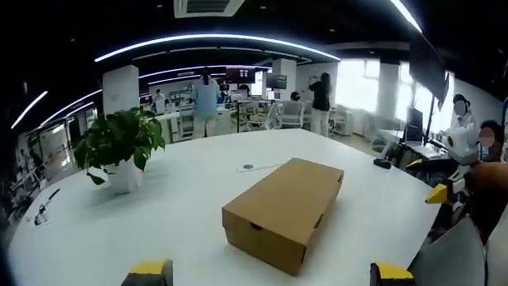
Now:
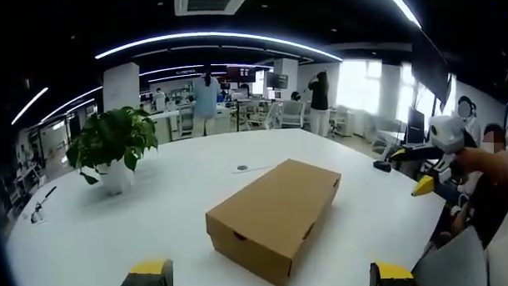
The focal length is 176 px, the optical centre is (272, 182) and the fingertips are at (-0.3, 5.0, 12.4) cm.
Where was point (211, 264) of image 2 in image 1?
[224, 257]
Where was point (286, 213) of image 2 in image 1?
[297, 205]
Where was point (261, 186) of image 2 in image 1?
[271, 182]
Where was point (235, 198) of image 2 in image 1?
[248, 194]
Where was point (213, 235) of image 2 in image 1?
[228, 228]
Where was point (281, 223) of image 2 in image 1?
[293, 215]
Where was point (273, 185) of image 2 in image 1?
[282, 181]
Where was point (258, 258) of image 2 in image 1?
[272, 248]
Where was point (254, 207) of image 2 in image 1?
[267, 201]
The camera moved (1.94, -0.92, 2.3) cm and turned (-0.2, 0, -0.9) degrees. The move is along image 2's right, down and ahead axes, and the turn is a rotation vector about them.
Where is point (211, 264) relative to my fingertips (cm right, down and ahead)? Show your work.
Match in image 1: (224, 257)
Lens distortion: too large to triangulate
Estimated depth ≈ 28.3 cm
Right of the camera ≈ -11.2 cm
Down from the camera ≈ 15.1 cm
Offset = (right, down, depth) - fingertips = (-11.2, 15.1, 28.3) - (-0.3, 5.0, 12.4) = (-10.9, 10.1, 15.9) cm
Between the fingers? no
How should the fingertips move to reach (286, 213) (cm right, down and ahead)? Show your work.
Match in image 1: (297, 205)
Lens distortion: too large to triangulate
Estimated depth ≈ 28.4 cm
Right of the camera = (x - centre x) · depth / focal length = (286 - 272) · 28.4 / 176 = 2.3 cm
Down from the camera = (y - centre y) · depth / focal length = (213 - 182) · 28.4 / 176 = 5.0 cm
Offset = (right, down, depth) - fingertips = (2.3, 5.0, 28.4) - (-0.3, 5.0, 12.4) = (2.6, 0.0, 16.0) cm
Between the fingers? no
